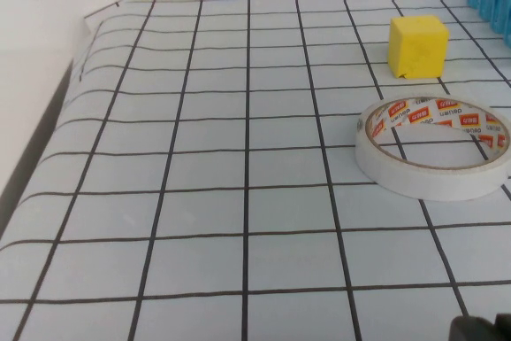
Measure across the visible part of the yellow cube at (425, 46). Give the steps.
Physical span ≈ 4.5 cm
Edges: (389, 46), (446, 46)
Apparent span = 446 - 389 = 57 px
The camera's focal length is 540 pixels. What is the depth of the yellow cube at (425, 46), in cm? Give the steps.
Distance from the camera = focal length * physical span / apparent span = 540 * 4.5 / 57 = 42.6 cm
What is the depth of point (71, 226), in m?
0.298
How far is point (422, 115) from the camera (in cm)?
37.6
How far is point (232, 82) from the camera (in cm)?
43.6
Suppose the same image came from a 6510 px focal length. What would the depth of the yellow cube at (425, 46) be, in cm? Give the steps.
Distance from the camera = focal length * physical span / apparent span = 6510 * 4.5 / 57 = 513.9 cm
